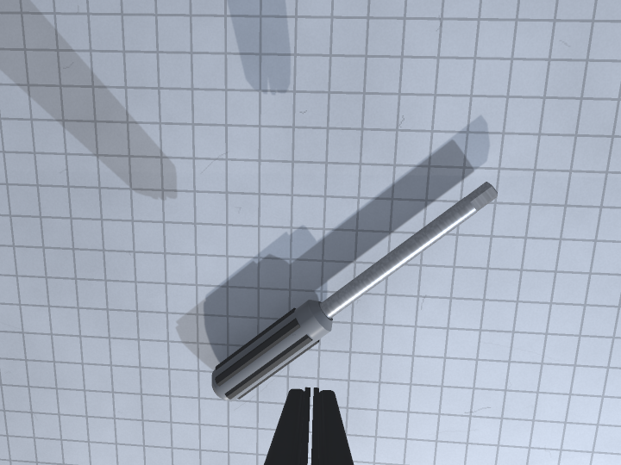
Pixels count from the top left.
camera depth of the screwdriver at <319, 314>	17.0 cm
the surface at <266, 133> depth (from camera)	17.2 cm
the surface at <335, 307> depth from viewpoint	17.1 cm
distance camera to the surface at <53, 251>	18.8 cm
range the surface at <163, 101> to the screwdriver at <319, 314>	10.6 cm
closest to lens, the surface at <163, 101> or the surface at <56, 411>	The surface at <163, 101>
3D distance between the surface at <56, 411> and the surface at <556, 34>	26.8 cm
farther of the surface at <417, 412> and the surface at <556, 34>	The surface at <417, 412>
